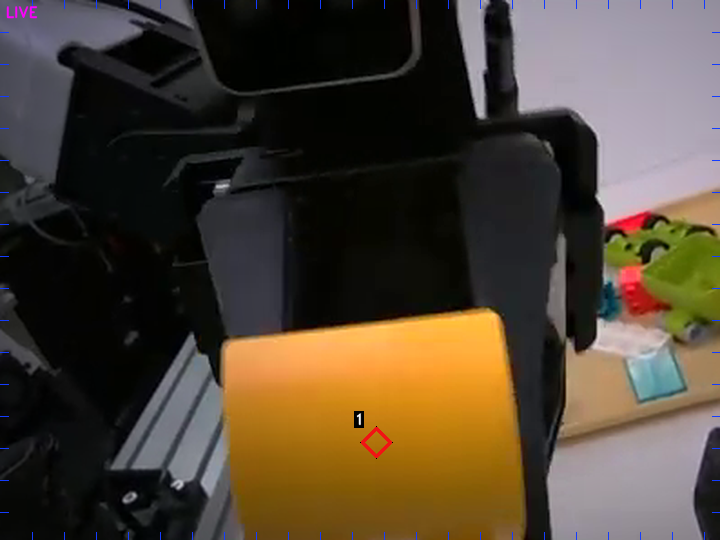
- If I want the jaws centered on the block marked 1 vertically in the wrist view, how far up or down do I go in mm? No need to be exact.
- 18 mm up
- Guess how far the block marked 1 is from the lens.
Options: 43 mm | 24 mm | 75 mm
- 75 mm
